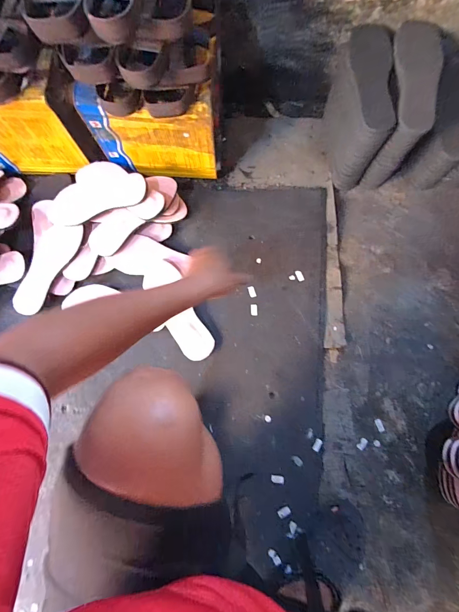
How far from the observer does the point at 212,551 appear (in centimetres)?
54.3

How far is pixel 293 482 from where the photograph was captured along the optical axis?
586 millimetres

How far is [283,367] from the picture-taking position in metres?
0.65

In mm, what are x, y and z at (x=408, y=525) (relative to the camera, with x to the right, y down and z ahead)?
(348, 426, 567)

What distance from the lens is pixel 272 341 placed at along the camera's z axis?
664 mm

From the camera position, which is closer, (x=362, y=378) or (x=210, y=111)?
(x=210, y=111)

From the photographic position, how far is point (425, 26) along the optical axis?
24.13 inches

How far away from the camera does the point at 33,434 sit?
209mm

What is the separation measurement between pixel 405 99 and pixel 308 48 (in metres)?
0.26

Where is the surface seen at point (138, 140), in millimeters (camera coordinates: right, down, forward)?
(-194, -353, 623)

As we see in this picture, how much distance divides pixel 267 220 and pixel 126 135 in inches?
14.20

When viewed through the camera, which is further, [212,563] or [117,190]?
[117,190]

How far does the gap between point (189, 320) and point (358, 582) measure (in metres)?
0.59

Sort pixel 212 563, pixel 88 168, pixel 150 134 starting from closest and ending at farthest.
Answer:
pixel 212 563 → pixel 150 134 → pixel 88 168

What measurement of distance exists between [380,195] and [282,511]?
2.509 ft

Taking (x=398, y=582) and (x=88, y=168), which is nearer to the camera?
(x=398, y=582)

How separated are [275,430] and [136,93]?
69.3 centimetres

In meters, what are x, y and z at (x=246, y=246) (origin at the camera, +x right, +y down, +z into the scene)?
(0.042, -0.145, 0.713)

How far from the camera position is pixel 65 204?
687 mm

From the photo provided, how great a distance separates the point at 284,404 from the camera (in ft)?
2.06

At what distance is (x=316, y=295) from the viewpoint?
683mm

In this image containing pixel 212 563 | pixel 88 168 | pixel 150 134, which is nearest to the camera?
pixel 212 563

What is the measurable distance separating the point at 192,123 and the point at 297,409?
2.028 feet
